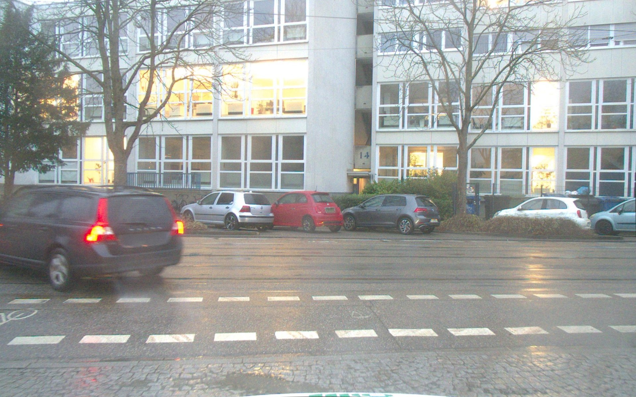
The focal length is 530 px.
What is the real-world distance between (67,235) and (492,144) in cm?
2910

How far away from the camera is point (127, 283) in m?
7.60

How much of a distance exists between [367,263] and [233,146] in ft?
67.9

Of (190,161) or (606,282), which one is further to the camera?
(190,161)

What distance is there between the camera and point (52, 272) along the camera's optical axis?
27.6 feet

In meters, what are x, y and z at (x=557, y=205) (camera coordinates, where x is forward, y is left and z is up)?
(21.97, -9.62, -0.41)

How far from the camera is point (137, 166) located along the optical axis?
103 feet

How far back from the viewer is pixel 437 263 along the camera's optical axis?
38.8 feet

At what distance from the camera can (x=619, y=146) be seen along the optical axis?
30695mm

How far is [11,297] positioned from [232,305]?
3.23m

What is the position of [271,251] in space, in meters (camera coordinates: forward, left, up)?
(13.41, 1.30, -1.34)

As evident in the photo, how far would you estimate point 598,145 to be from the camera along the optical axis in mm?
31055

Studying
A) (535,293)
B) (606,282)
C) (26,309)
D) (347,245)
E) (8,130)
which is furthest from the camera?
(8,130)

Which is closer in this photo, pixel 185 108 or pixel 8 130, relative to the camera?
pixel 8 130

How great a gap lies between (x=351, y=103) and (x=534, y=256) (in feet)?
73.2

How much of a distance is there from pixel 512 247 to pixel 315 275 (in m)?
8.34

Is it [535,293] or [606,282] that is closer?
[535,293]

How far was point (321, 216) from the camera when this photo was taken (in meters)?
19.5

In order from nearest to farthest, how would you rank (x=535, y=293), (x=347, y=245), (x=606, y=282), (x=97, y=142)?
(x=535, y=293), (x=606, y=282), (x=347, y=245), (x=97, y=142)

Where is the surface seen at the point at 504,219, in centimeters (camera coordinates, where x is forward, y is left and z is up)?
(2052, -698, -90)

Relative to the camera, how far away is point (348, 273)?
33.5 feet

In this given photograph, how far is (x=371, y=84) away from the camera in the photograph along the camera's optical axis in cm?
3805

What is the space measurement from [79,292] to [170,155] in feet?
88.6
